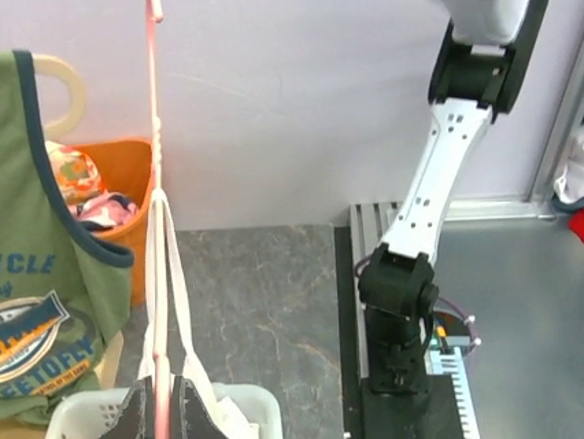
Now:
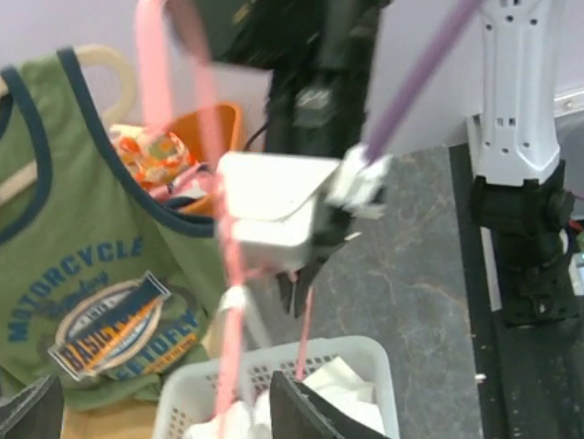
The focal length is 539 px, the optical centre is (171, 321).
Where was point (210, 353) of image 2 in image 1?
[101, 382]
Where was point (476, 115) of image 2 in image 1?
[359, 205]
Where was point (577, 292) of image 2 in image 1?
[428, 372]
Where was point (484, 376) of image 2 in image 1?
[350, 435]
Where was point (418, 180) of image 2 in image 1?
[307, 250]
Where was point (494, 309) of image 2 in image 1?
[362, 376]
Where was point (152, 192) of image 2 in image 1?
hidden
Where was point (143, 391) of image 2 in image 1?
[27, 413]
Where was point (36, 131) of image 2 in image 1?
out of view
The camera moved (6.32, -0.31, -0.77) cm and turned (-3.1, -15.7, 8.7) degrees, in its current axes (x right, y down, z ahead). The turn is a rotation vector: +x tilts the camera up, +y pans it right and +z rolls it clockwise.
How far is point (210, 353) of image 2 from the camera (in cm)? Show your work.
Same point in image 1: (101, 382)
Lens distortion: small
With the camera's turn undone = (101, 382) rotated by (3.1, 15.7, -8.7) degrees = (257, 351)
Disparity in x = 257 − 210 = 47 px
Pixels from centre = 257 − 171 = 86 px
Depth = (focal length × move right − pixels from centre × move ahead) / disparity = (539 × 6.32 − 86 × (-0.77)) / 47 = (3406.48 − (-66.22)) / 47 = 3472.7 / 47 = 73.9 cm
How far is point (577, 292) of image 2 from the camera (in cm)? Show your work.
Same point in image 1: (428, 372)
Lens distortion: too large to triangulate
Depth ≈ 58.9 cm
